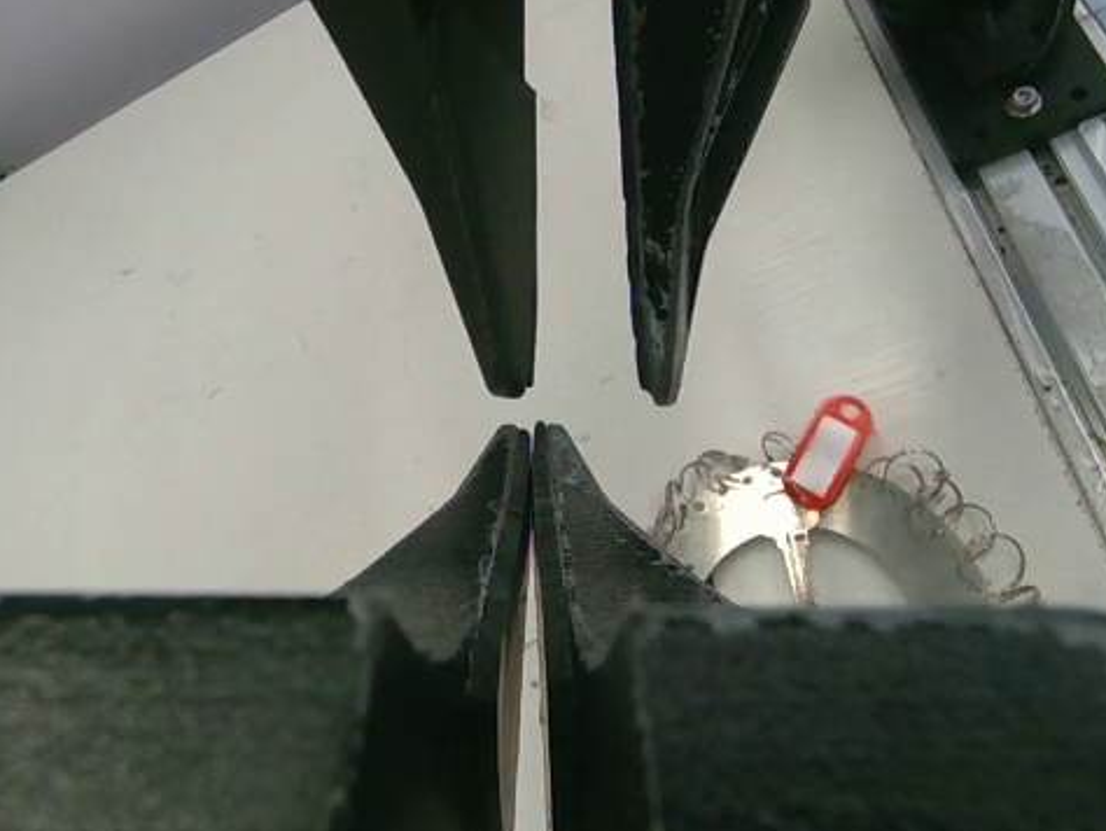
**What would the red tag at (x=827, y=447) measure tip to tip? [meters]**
Roughly 0.050 m.

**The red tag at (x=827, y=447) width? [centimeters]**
Roughly 2.4 cm.

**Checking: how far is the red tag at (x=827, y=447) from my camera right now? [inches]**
Roughly 14.8 in.

